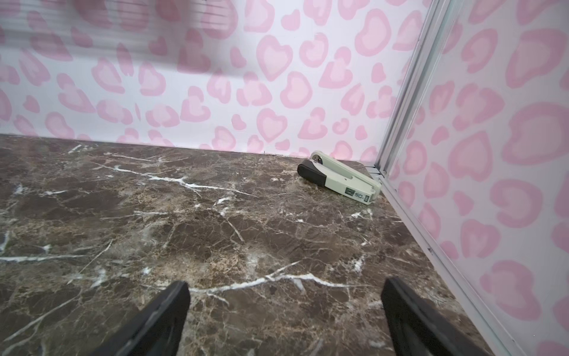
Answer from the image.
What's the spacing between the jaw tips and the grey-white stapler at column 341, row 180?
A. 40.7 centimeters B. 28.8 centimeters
B.
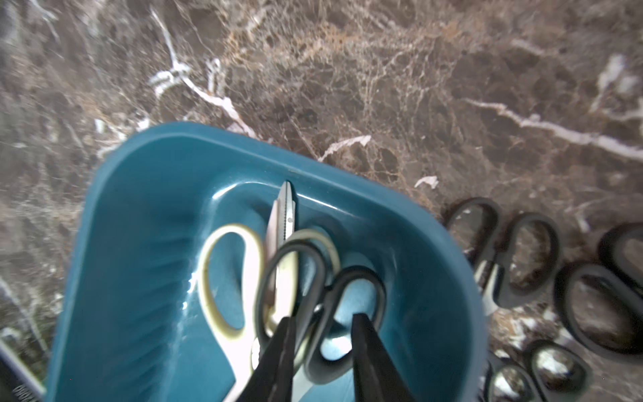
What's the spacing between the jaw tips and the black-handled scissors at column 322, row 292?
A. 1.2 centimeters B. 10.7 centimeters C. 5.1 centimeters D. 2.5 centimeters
D.
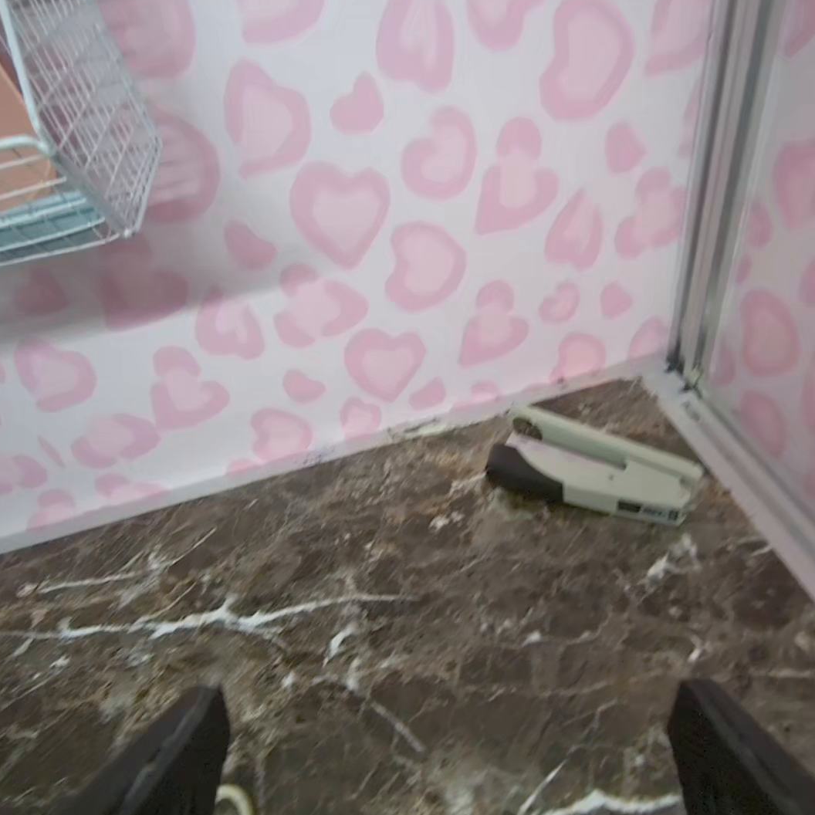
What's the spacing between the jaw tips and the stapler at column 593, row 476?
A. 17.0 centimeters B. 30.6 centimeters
B.
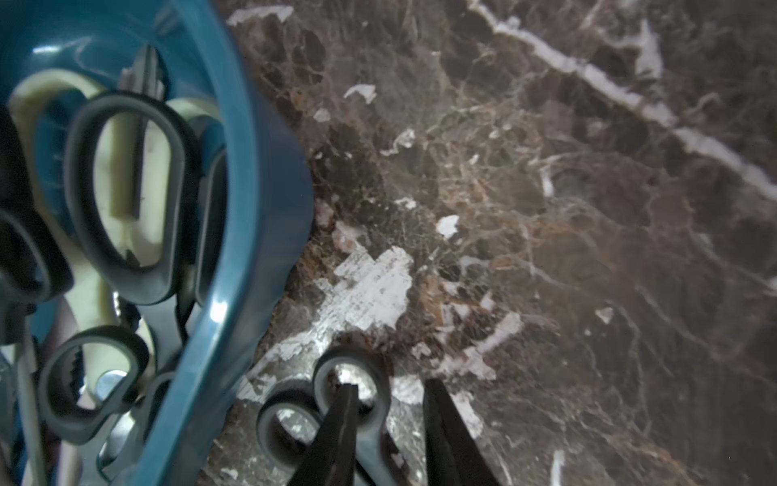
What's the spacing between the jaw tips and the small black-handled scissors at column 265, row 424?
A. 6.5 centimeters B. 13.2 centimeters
A.
